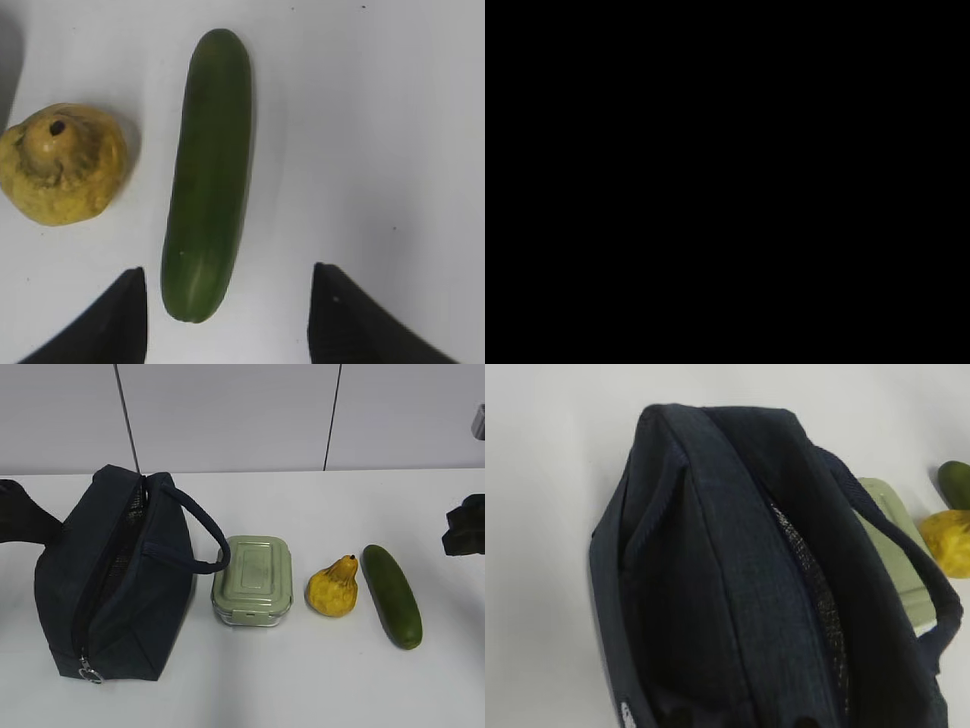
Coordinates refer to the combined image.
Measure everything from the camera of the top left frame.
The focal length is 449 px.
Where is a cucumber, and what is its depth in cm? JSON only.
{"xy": [209, 173], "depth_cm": 25.1}
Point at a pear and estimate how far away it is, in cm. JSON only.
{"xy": [59, 164], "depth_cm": 22.4}
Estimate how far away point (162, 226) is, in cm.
28.9
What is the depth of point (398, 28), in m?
0.29
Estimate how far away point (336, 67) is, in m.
0.29
